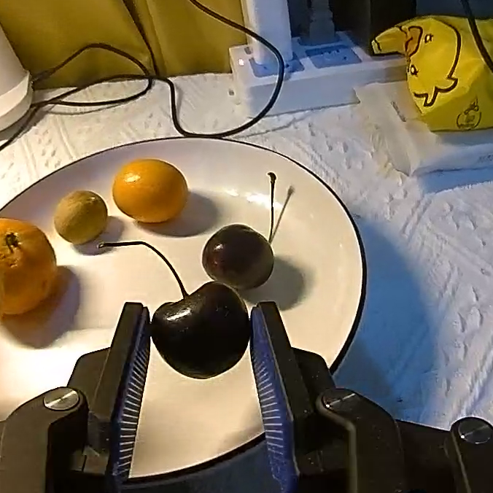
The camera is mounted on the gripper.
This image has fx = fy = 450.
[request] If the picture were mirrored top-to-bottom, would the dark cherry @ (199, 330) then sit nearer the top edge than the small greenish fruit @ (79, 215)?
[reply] Yes
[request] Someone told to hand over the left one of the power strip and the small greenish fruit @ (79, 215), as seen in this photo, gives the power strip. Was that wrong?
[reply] Yes
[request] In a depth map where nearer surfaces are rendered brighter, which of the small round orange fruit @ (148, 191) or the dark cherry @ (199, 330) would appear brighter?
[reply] The dark cherry
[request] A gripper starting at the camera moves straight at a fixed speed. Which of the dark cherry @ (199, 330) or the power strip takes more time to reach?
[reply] The power strip
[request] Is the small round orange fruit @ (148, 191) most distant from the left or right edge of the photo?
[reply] Right
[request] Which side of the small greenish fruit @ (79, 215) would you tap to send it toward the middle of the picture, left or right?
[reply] Left
